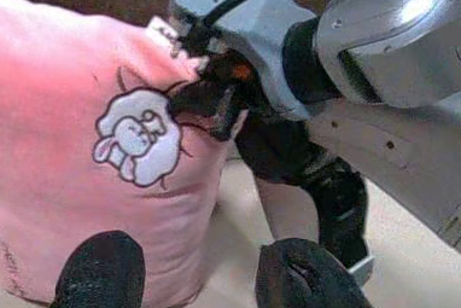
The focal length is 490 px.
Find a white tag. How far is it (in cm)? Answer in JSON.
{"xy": [161, 32], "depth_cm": 36.1}
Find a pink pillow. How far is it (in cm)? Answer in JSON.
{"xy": [81, 154], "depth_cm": 43.1}
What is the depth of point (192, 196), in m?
0.460
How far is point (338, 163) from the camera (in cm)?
42.2
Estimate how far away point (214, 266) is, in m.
0.670
